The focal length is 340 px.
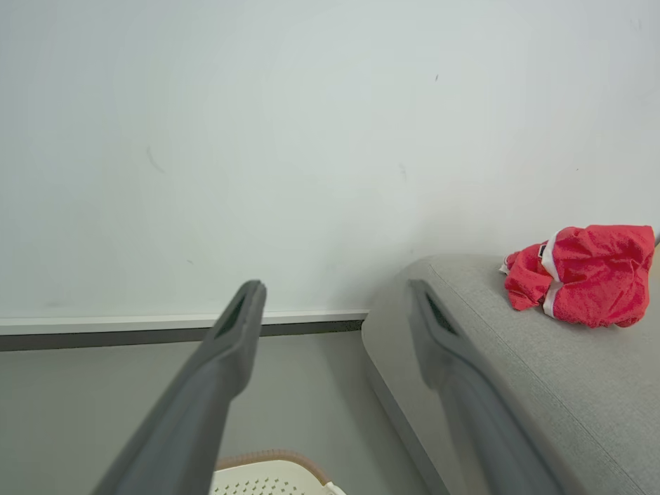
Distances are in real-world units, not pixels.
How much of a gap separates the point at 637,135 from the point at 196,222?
1.106 metres

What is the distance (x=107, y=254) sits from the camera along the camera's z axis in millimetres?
529

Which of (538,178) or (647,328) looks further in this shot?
(538,178)

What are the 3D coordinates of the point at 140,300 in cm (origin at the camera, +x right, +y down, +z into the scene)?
(-33.8, 9.4, 60.0)

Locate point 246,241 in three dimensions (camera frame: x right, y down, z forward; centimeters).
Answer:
(-15.1, -1.1, 61.8)

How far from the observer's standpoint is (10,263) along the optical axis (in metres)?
0.476

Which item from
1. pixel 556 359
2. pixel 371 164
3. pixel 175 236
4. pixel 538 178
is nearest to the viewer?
pixel 556 359

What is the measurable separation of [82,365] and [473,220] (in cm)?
86.8

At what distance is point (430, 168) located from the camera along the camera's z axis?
693mm

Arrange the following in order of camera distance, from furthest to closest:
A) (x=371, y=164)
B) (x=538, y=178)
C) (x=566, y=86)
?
(x=538, y=178) > (x=566, y=86) > (x=371, y=164)

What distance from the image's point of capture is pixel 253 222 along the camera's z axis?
0.602 meters

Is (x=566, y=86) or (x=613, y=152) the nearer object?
(x=566, y=86)

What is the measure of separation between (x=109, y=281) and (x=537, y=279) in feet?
2.246

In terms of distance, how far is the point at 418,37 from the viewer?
0.534 m

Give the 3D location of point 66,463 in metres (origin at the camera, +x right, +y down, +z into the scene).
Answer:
(-0.365, 0.299, 0.442)

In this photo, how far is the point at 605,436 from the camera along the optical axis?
0.380 m

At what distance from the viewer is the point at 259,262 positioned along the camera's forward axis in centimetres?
65.8

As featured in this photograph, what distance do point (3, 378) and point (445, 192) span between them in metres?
0.865

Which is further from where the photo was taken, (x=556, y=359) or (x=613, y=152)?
(x=613, y=152)

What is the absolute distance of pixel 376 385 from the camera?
682 mm

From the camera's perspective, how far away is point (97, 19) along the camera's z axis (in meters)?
0.375

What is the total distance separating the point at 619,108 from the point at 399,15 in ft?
2.153

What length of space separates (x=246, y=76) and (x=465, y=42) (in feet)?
1.190
